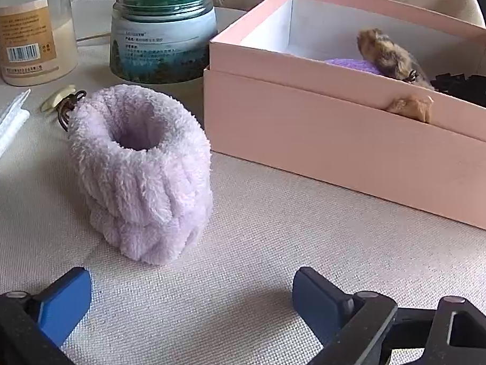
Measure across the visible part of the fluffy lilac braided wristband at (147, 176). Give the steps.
Real size ~ 8.4 cm
Opposite edges: (119, 84), (173, 260)
Size in pixels = sqrt((173 - 119)**2 + (260 - 84)**2) = 184 px
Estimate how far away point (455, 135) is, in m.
0.158
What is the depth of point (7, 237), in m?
0.185
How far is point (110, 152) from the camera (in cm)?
15.1
